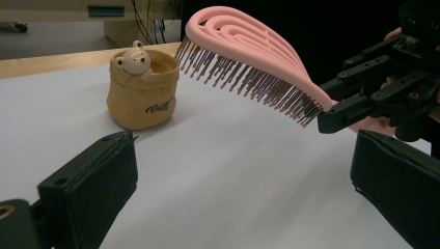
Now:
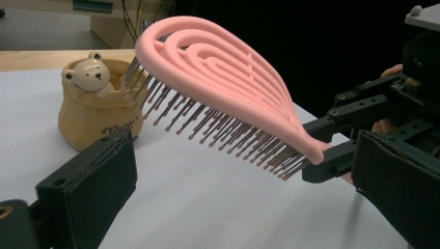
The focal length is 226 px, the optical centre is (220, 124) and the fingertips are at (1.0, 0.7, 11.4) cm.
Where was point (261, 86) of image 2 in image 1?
[277, 54]
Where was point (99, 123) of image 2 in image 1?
[142, 103]
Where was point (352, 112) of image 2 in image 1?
[359, 73]
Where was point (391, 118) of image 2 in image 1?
[395, 75]
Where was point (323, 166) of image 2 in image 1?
[335, 116]
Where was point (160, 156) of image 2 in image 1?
[193, 130]
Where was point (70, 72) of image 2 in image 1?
[120, 58]
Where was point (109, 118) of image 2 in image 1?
[151, 98]
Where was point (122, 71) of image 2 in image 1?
[155, 59]
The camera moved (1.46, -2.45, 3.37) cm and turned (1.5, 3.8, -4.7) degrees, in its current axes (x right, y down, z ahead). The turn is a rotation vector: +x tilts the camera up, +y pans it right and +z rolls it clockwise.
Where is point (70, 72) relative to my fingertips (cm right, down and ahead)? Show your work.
Same point in image 1: (120, 58)
Lens distortion: small
Corrected for the turn = (120, 58) rotated by (-1.5, -3.8, 4.7) degrees = (108, 54)
Parallax in x = 108 - 70 = 38 px
Pixels from centre = 108 - 220 = -112 px
Depth = (focal length * move right - pixels from centre * move ahead) / parallax = (226 * 1.46 - (-112) * 3.37) / 38 = (329.96 - (-377.44)) / 38 = 707.4 / 38 = 18.6 cm
Right of the camera: about -12.5 cm
Down from the camera: about -4.4 cm
From the fingertips = (right, down, depth) - fingertips = (-12.5, -4.4, 18.6) - (1.0, 0.7, 11.4) = (-13.5, -5.1, 7.2) cm
Is that point where the fingertips would close? no
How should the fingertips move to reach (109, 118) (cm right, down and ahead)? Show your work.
Same point in image 1: (151, 98)
Lens distortion: small
Corrected for the turn = (151, 98) rotated by (-1.5, -3.8, 4.7) degrees = (137, 97)
Parallax in x = 137 - 109 = 28 px
Pixels from centre = 137 - 220 = -83 px
Depth = (focal length * move right - pixels from centre * move ahead) / parallax = (226 * 1.46 - (-83) * 3.37) / 28 = (329.96 - (-279.71)) / 28 = 609.67 / 28 = 21.8 cm
Right of the camera = (x - centre x) * depth / focal length = (109 - 220) * 21.8 / 226 = -10.7 cm
Down from the camera = (y - centre y) * depth / focal length = (118 - 124) * 21.8 / 226 = -0.6 cm
From the fingertips = (right, down, depth) - fingertips = (-10.7, -0.6, 21.8) - (1.0, 0.7, 11.4) = (-11.7, -1.3, 10.4) cm
Is that point where the fingertips would close? no
